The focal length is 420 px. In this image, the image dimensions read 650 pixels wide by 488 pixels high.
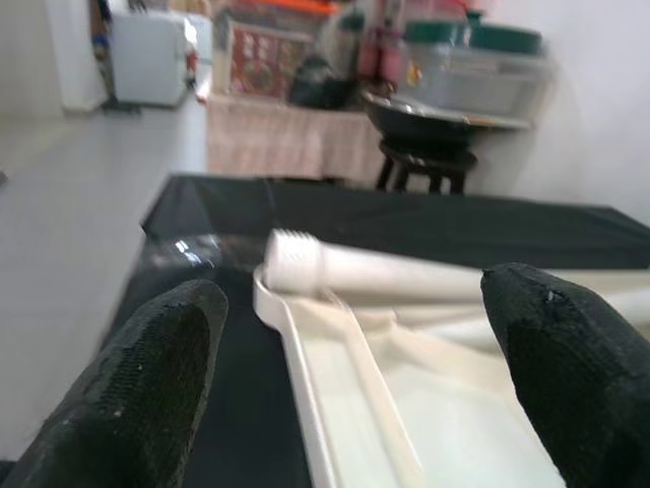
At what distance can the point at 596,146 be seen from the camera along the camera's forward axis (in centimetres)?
82.4

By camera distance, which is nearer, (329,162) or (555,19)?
(555,19)

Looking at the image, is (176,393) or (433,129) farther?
(433,129)

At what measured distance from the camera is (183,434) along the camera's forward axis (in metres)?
0.07

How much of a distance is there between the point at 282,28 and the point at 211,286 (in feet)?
3.85

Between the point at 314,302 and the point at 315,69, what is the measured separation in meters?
0.96

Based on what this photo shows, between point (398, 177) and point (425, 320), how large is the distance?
2.396 ft

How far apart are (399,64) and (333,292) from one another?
0.92 metres

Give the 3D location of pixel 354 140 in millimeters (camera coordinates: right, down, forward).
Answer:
(78, -329, 1266)

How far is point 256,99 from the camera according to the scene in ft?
3.85

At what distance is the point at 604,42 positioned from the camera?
31.91 inches

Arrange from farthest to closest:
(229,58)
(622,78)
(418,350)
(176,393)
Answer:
(229,58) > (622,78) > (418,350) > (176,393)

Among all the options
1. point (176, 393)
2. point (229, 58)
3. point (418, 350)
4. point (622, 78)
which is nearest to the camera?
point (176, 393)

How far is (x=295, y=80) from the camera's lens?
115.1cm

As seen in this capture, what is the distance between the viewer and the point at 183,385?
0.245 ft

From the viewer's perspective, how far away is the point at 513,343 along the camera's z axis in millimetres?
84

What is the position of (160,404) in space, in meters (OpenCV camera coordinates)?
(-0.027, 0.025, 0.066)

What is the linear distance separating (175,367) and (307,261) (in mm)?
266

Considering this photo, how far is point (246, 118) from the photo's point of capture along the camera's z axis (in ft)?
3.85

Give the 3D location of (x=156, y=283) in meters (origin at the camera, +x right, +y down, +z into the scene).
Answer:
(-0.157, 0.031, 0.380)

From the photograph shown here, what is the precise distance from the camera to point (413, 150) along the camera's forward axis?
39.49 inches

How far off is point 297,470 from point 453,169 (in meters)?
0.88

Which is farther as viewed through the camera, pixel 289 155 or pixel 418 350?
pixel 289 155
